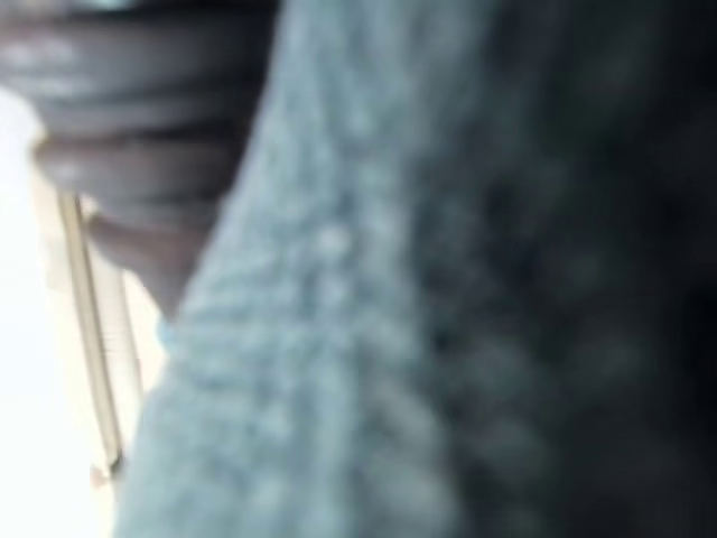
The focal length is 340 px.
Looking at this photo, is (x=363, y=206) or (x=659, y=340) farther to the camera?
(x=363, y=206)

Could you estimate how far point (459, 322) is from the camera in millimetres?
44

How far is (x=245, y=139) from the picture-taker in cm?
4.5

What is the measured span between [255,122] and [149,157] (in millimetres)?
14

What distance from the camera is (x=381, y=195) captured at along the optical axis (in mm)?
49

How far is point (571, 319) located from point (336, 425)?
0.028 metres

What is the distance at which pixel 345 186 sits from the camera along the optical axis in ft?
0.159

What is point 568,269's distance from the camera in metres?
0.033

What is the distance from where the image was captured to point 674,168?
2.6cm

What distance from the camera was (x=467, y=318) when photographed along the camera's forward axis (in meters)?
0.039

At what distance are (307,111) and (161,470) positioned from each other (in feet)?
0.158

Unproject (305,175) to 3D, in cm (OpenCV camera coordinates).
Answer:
(-0.5, -1.2, 3.8)

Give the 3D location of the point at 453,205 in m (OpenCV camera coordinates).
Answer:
(0.014, -0.010, 0.046)

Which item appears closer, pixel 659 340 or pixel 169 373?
pixel 659 340

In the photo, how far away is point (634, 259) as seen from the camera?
1.14 inches

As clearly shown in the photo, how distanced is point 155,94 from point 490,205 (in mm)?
41

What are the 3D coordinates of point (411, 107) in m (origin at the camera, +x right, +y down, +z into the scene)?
(0.008, -0.021, 0.041)

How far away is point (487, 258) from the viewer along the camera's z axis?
0.127 ft
